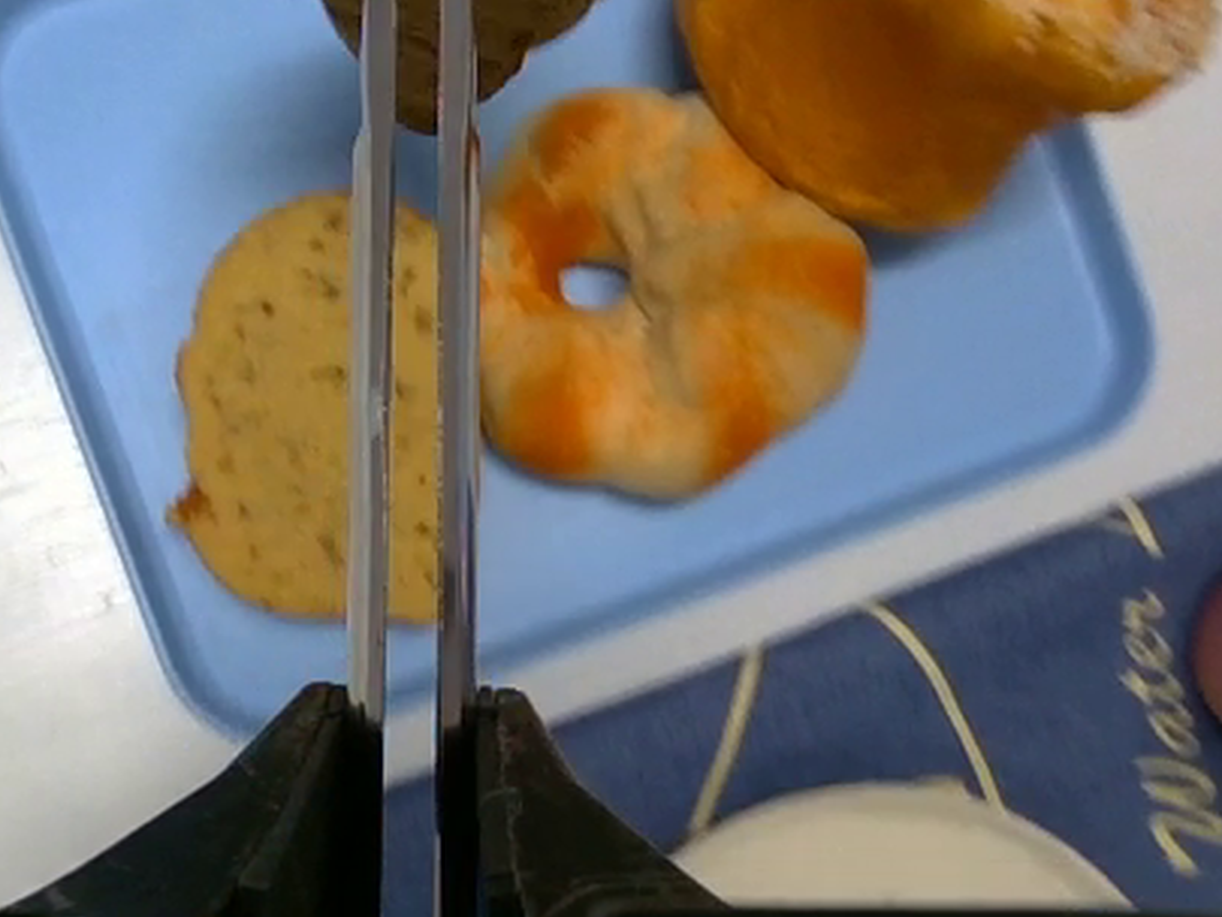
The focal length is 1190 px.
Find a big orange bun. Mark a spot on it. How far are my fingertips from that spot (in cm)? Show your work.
Where the fingertips would meet: at (414, 715), depth ≈ 14.9 cm
Big orange bun: at (903, 13), depth ≈ 25.2 cm
Ahead = object depth - fingertip depth = 25.2 - 14.9 = 10.3 cm
Right of the fingertips ≈ 10.1 cm
Down from the fingertips ≈ -13.9 cm
Distance = sqrt(ahead^2 + right^2 + down^2) = sqrt(10.3^2 + 10.1^2 + (-13.9)^2) = 20.0 cm
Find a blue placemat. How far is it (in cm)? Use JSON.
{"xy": [964, 662], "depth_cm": 34.9}
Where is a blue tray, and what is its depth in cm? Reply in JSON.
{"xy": [89, 92], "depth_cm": 31.8}
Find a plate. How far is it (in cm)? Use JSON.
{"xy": [876, 843], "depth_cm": 34.3}
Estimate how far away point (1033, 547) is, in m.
0.35
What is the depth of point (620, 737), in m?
0.34
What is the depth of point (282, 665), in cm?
32.5
